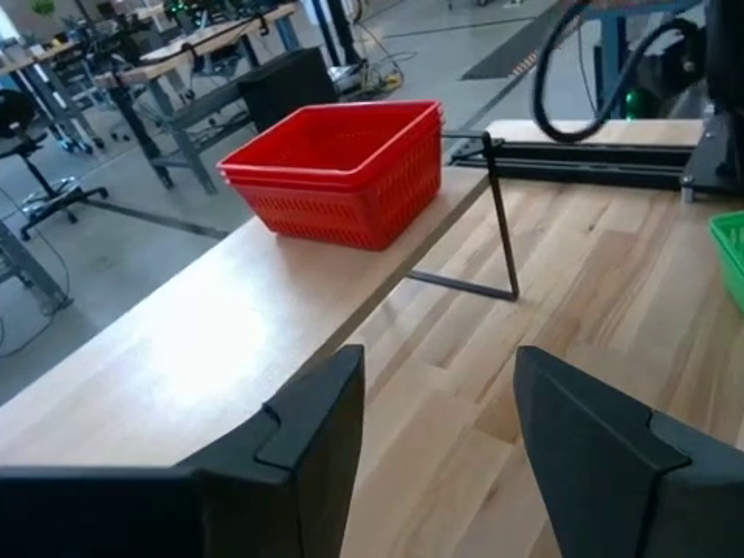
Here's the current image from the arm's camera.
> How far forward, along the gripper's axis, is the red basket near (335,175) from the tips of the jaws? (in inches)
Roughly 9.7 inches.
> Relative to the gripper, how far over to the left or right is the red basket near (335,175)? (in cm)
From here, 5.7 centimetres left.
